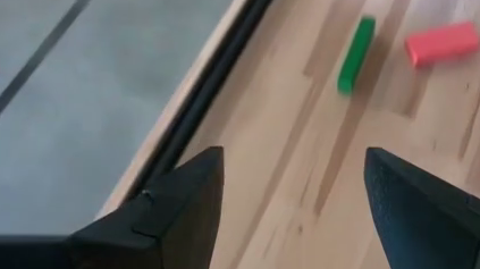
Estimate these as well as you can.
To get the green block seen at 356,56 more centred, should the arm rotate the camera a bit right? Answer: yes
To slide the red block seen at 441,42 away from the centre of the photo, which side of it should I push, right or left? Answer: left
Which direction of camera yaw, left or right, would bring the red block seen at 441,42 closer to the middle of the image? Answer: right
